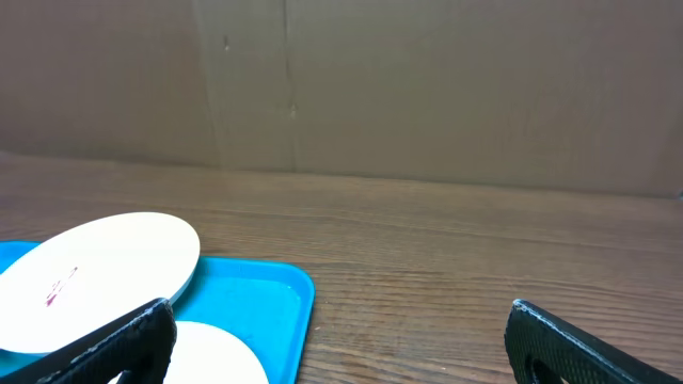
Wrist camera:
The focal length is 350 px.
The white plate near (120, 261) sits 38 cm from the camera.
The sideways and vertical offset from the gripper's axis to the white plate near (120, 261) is 24 cm to the left and 16 cm down.
